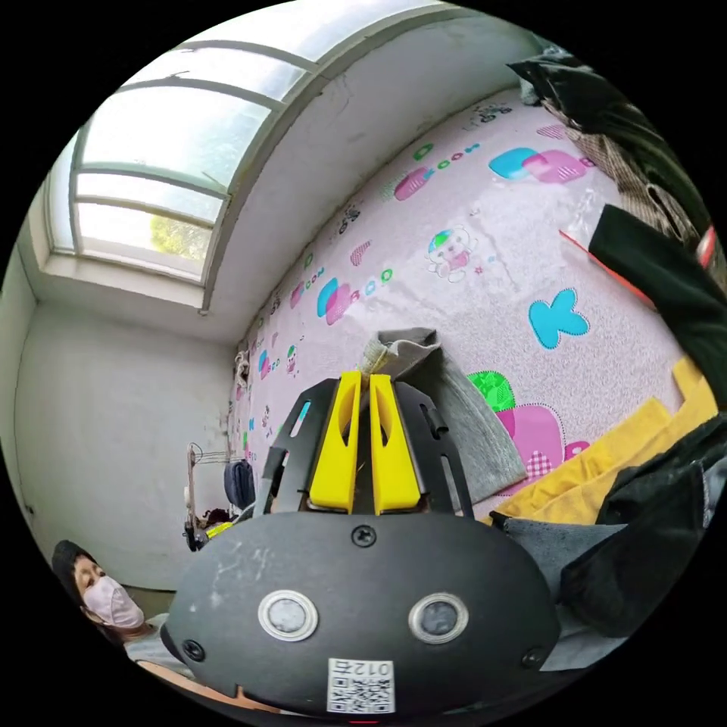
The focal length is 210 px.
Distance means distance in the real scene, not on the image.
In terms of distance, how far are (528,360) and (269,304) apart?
1204 millimetres

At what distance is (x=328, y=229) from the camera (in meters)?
0.720

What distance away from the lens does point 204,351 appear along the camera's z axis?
55.35 inches

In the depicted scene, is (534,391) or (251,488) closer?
(534,391)

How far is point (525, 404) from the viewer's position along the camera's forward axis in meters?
0.207

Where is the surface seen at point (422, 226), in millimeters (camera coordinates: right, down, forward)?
(126, -298, 375)

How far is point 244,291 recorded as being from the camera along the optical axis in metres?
1.043

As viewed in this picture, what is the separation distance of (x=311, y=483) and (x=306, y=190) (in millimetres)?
897

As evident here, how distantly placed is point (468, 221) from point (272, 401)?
817 millimetres

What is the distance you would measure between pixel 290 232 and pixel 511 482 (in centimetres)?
103.5

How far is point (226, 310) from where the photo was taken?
1.161 metres

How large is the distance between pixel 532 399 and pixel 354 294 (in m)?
0.429

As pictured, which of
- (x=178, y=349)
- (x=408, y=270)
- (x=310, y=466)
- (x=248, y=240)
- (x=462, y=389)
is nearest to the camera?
(x=310, y=466)

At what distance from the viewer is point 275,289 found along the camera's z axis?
3.506 feet

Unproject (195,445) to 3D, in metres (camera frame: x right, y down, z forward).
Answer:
(-1.191, 0.542, 1.199)

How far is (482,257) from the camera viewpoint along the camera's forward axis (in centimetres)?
27.3

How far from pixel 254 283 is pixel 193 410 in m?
1.041

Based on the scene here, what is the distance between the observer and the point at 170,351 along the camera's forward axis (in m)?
1.205

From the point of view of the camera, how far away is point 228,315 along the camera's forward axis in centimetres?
120.3

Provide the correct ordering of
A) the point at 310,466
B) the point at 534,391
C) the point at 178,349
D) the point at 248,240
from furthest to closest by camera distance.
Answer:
the point at 178,349
the point at 248,240
the point at 534,391
the point at 310,466

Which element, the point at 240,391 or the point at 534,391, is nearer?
the point at 534,391

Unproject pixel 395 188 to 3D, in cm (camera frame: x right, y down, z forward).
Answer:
(9.4, -50.3, 46.3)

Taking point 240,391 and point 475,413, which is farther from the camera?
point 240,391
